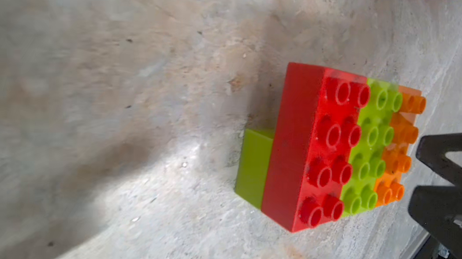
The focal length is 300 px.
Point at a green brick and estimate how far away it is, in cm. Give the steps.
Pixel: (256, 149)
Endpoints: (247, 201), (260, 129)
Span in the image = sqrt((260 - 247)**2 + (201 - 129)**2) = 73 px
Actual span ~ 3.1 cm
Depth = focal length * actual span / span in the image = 300 * 3.1 / 73 = 12.7 cm
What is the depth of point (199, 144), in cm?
12.2
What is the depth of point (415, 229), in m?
0.32
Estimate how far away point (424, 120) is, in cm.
26.7
